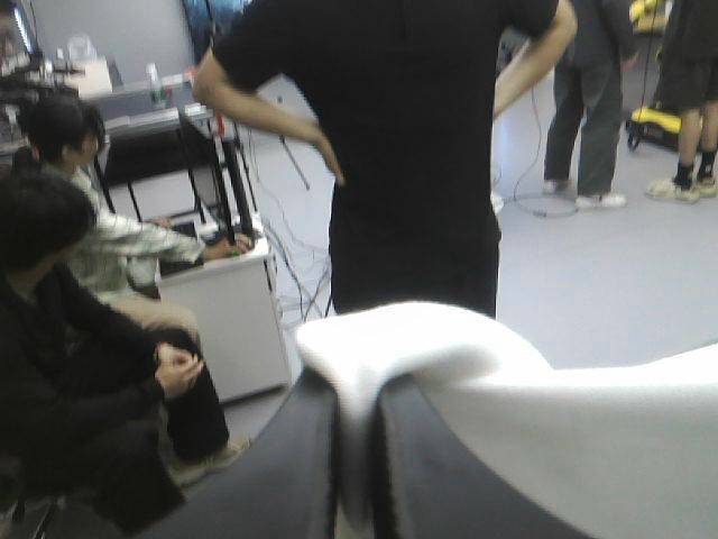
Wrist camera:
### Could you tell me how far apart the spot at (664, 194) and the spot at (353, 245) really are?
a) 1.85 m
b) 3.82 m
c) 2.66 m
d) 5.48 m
c)

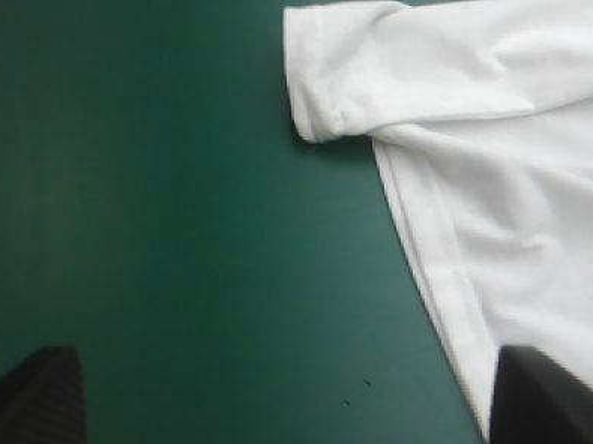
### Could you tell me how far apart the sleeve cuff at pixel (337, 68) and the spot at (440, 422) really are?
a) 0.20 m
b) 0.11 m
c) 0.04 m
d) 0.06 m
a)

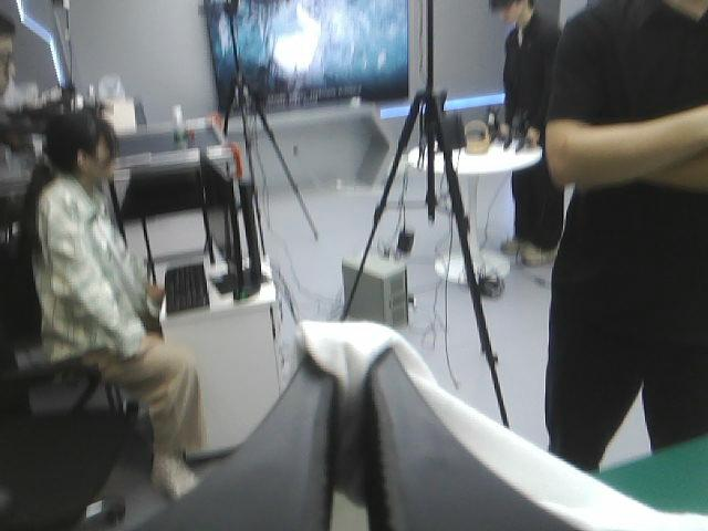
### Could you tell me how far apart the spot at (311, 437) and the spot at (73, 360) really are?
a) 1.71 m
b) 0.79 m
a)

